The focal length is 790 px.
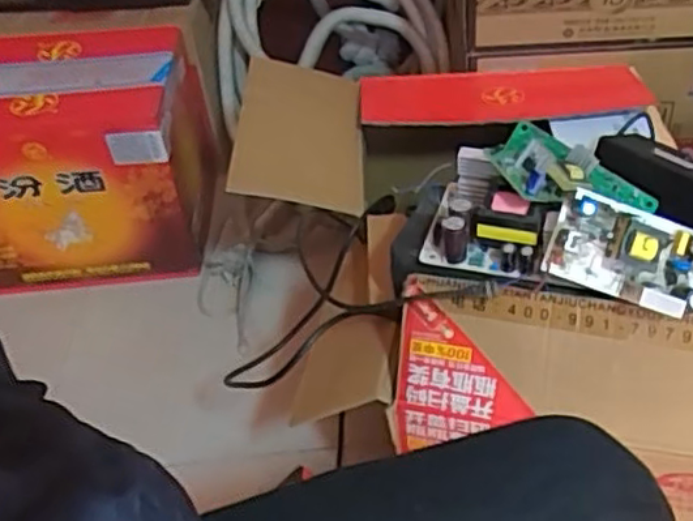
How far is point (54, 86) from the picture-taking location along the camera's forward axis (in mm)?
1062

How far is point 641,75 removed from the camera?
103.9 centimetres

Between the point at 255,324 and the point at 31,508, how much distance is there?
0.878 m

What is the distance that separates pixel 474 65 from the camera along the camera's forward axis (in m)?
1.033

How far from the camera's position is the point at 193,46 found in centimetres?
121.2

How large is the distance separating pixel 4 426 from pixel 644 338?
462 millimetres

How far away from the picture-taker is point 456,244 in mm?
659

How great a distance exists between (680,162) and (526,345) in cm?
27.2

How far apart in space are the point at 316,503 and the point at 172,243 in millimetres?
793

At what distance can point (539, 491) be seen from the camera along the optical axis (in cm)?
37.4

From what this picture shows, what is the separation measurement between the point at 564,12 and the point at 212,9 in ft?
1.998

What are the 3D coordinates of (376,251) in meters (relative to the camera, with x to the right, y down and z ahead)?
(0.033, -0.011, 0.799)

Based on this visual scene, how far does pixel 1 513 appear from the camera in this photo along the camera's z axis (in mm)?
272

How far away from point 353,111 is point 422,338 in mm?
396

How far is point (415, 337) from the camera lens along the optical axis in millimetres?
667

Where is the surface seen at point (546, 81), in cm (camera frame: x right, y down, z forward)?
(27.7, -24.8, 104.4)

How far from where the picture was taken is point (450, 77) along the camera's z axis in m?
1.021

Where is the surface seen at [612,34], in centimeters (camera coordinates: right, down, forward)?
(35.7, -30.3, 99.3)
